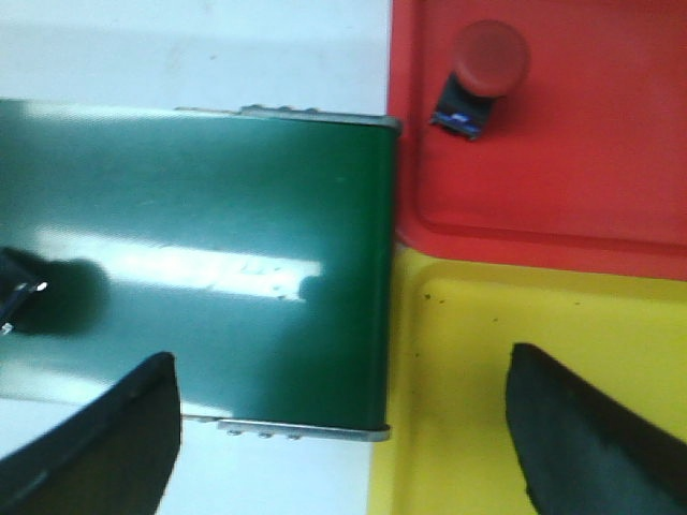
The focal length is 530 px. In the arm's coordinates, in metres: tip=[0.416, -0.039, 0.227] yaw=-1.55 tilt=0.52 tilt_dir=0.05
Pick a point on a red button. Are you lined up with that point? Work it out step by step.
Red button: pixel (492, 53)
Spot straight below the gripper: (357, 358)
Error right in the picture ~ 0.070 m
Error up in the picture ~ 0.148 m
Picture right, in the arm's axes = (cos(yaw), sin(yaw)) = (cos(-1.55), sin(-1.55)) = (0.021, -1.000)
Picture up, in the arm's axes = (-sin(yaw), cos(yaw)) = (1.000, 0.021)
Move = error right * picture right + error up * picture up = 0.070 * (0.021, -1.000) + 0.148 * (1.000, 0.021) = (0.149, -0.067) m
Target = tip + move = (0.416, -0.039) + (0.149, -0.067) = (0.565, -0.106) m
Length of the move = sqrt(0.149**2 + (-0.067)**2) = 0.163 m
Lined up (within 0.02 m)? 0.163 >= 0.02, so no
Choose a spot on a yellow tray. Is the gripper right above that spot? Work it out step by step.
Yellow tray: pixel (614, 327)
Spot straight below the gripper: (357, 358)
Error right in the picture ~ 0.155 m
Error up in the picture ~ 0.013 m
Picture right, in the arm's axes = (cos(yaw), sin(yaw)) = (cos(-1.55), sin(-1.55)) = (0.021, -1.000)
Picture up, in the arm's axes = (-sin(yaw), cos(yaw)) = (1.000, 0.021)
Move = error right * picture right + error up * picture up = 0.155 * (0.021, -1.000) + 0.013 * (1.000, 0.021) = (0.016, -0.155) m
Target = tip + move = (0.416, -0.039) + (0.016, -0.155) = (0.432, -0.194) m
Length of the move = sqrt(0.016**2 + (-0.155)**2) = 0.156 m
Lined up (within 0.02 m)? 0.156 >= 0.02, so no
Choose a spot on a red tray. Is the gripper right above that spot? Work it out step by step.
Red tray: pixel (571, 182)
Spot straight below the gripper: (357, 358)
Error right in the picture ~ 0.135 m
Error up in the picture ~ 0.101 m
Picture right, in the arm's axes = (cos(yaw), sin(yaw)) = (cos(-1.55), sin(-1.55)) = (0.021, -1.000)
Picture up, in the arm's axes = (-sin(yaw), cos(yaw)) = (1.000, 0.021)
Move = error right * picture right + error up * picture up = 0.135 * (0.021, -1.000) + 0.101 * (1.000, 0.021) = (0.104, -0.133) m
Target = tip + move = (0.416, -0.039) + (0.104, -0.133) = (0.520, -0.172) m
Length of the move = sqrt(0.104**2 + (-0.133)**2) = 0.169 m
Lined up (within 0.02 m)? 0.169 >= 0.02, so no
